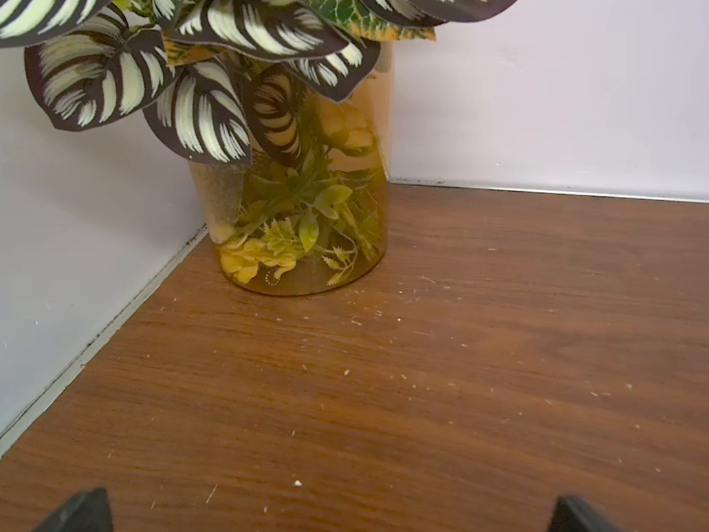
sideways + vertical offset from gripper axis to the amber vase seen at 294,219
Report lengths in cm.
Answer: It's 1.8cm left and 4.8cm down in the gripper's frame.
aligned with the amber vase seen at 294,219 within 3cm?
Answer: No
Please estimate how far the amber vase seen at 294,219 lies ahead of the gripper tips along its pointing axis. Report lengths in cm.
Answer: Estimated 23.3cm.
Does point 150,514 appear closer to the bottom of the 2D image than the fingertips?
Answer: Yes.
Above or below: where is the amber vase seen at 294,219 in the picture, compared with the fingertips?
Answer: In the picture, the amber vase seen at 294,219 is above the fingertips.
